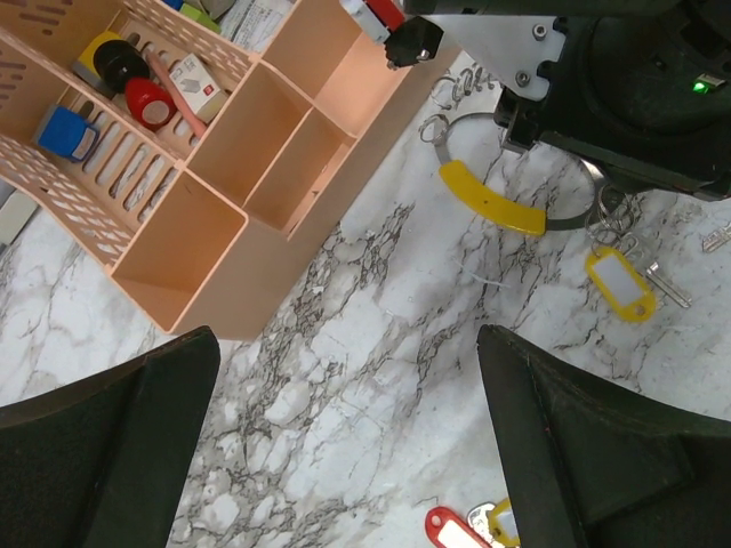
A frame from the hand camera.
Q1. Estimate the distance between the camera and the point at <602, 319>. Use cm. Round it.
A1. 27 cm.

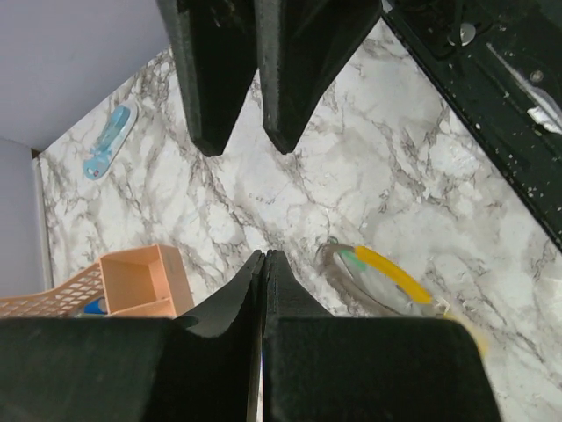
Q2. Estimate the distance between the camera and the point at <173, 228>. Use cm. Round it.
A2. 54 cm.

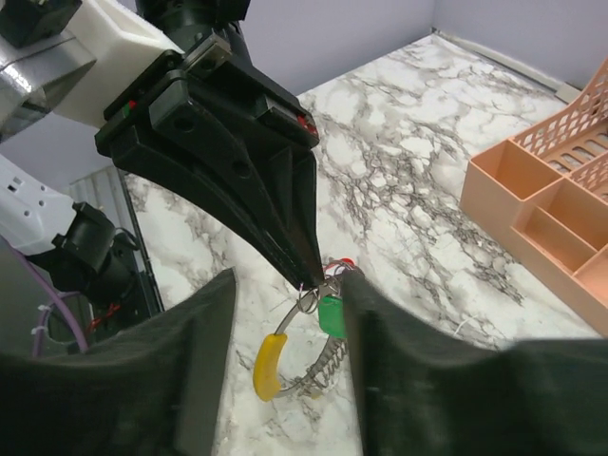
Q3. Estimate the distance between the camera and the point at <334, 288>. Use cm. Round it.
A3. 22 cm.

